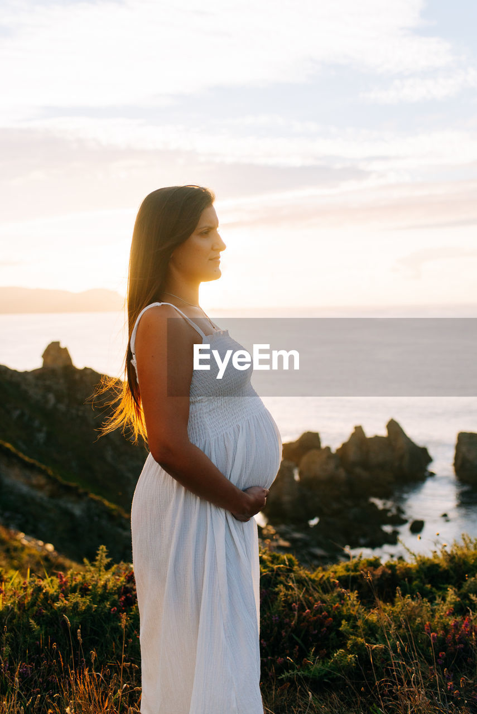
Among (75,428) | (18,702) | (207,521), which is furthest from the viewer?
(75,428)

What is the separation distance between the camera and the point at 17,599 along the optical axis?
169 inches

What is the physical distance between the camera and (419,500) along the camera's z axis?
32625 mm

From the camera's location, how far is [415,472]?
121 feet

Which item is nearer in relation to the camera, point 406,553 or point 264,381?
point 406,553

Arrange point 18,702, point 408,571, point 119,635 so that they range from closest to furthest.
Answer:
point 18,702 → point 119,635 → point 408,571

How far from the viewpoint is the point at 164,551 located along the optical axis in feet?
8.29

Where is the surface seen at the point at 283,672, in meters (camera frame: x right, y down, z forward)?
(0.28, 1.98, 3.74)

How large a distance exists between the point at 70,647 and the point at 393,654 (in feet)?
6.82

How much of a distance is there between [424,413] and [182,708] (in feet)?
187

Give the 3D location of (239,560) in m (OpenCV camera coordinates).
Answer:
(0.00, 0.85, 2.49)

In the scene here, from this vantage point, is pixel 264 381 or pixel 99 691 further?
pixel 264 381

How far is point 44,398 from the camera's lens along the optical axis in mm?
44875

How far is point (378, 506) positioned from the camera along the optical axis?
105 feet

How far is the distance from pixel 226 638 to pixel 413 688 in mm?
1296

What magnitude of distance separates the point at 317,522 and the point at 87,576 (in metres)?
26.9

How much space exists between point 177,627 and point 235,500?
1.90ft

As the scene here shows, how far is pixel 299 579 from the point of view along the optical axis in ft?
15.4

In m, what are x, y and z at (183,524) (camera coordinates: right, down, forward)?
(-0.23, 0.70, 2.50)

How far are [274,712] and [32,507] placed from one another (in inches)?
1068

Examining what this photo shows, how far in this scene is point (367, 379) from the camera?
73.6 meters

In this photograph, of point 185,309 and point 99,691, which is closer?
point 185,309

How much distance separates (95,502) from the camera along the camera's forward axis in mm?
31438
